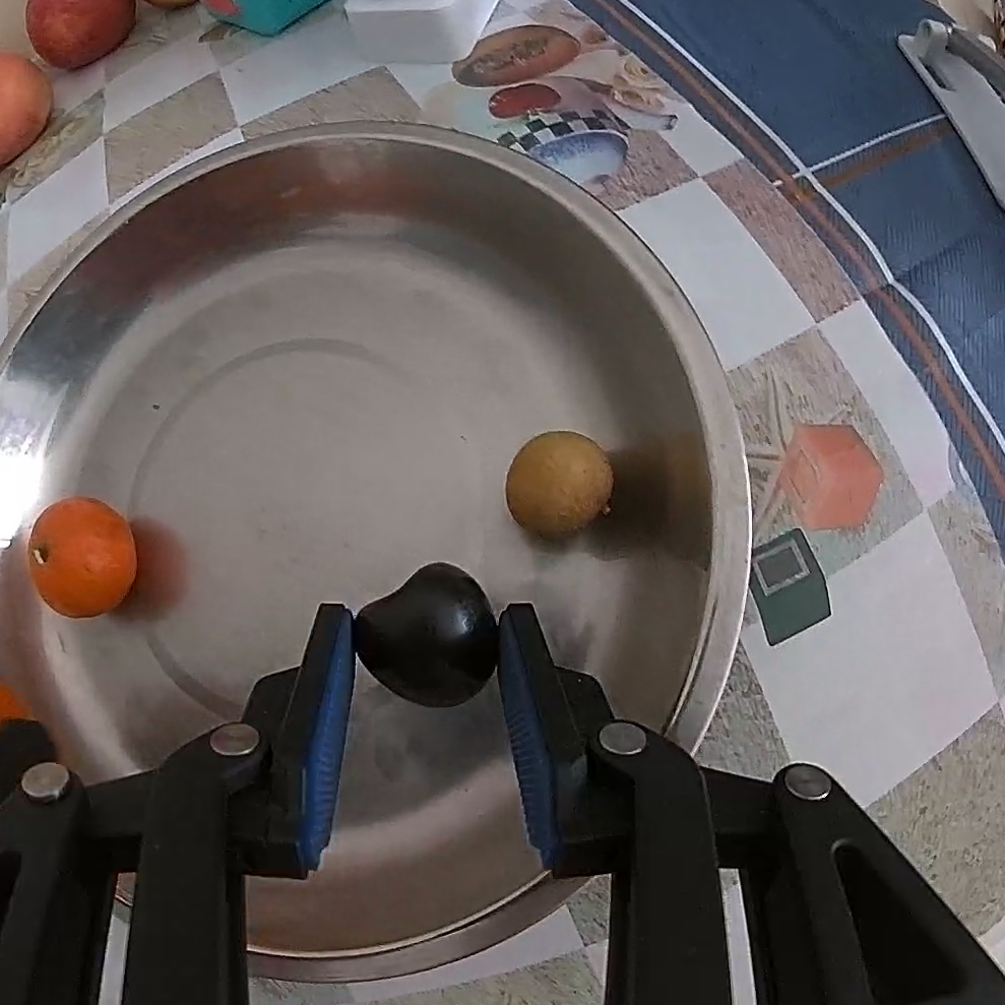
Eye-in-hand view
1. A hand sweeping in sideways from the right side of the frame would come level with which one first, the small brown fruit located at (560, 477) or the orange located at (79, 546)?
The small brown fruit.
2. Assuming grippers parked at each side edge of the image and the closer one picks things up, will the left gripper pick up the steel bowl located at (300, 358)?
Yes.
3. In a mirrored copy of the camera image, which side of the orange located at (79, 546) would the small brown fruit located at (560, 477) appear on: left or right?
Left.
